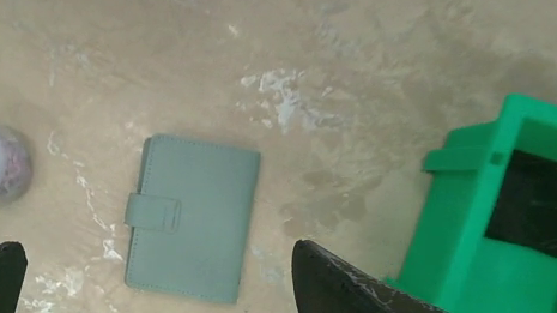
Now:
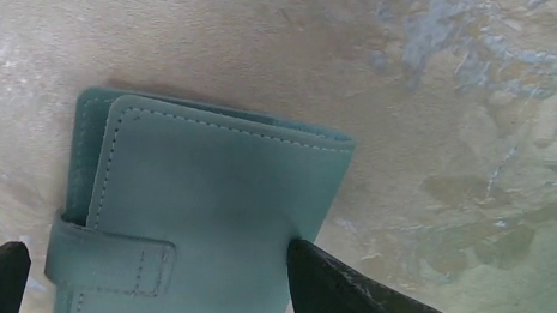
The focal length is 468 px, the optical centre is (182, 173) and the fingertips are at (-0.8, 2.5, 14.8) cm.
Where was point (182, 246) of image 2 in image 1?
[184, 203]
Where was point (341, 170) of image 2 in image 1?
[259, 165]
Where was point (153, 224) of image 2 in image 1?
[171, 191]
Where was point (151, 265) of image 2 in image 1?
[170, 213]
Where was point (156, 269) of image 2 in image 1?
[172, 215]
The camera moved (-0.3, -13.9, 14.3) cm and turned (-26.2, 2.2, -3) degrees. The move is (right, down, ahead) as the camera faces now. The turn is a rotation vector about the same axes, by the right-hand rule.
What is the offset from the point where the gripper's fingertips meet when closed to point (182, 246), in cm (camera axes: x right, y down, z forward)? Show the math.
Match in image 1: (184, 203)
Lens distortion: small
Without the rotation = (184, 203) rotated by (26.2, -2.2, 3) degrees = (169, -22)
Shift in y = -22 - 246 = -268 px
Pixels from centre = -22 - 173 = -195 px
Depth = (focal length * move down - pixels from centre * move ahead) / shift = (468 * (-13.9) - (-195) * 14.3) / (-268) = (-6505.2 - (-2788.5)) / (-268) = -3716.7 / (-268) = 13.9 cm
Right of the camera = (x - centre x) * depth / focal length = (182 - 182) * 13.9 / 468 = 0.0 cm
Down from the camera = (y - centre y) * depth / focal length = (246 - 173) * 13.9 / 468 = 2.2 cm
Offset = (right, down, depth) - fingertips = (0.0, 2.2, 13.9) - (-0.8, 2.5, 14.8) = (0.8, -0.3, -0.9) cm
Between the fingers? yes
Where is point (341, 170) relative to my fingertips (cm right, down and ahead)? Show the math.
Match in image 1: (259, 165)
Lens distortion: small
Without the rotation = (259, 165) rotated by (26.2, -2.2, 3) degrees = (255, -62)
Shift in y = -62 - 170 = -232 px
Pixels from centre = -62 - 173 = -235 px
Depth = (focal length * move down - pixels from centre * move ahead) / shift = (468 * (-13.9) - (-235) * 14.3) / (-232) = (-6505.2 - (-3360.5)) / (-232) = -3144.7 / (-232) = 13.6 cm
Right of the camera = (x - centre x) * depth / focal length = (341 - 182) * 13.6 / 468 = 4.6 cm
Down from the camera = (y - centre y) * depth / focal length = (170 - 173) * 13.6 / 468 = -0.1 cm
Offset = (right, down, depth) - fingertips = (4.6, -0.1, 13.6) - (-0.8, 2.5, 14.8) = (5.4, -2.6, -1.2) cm
Between the fingers? no
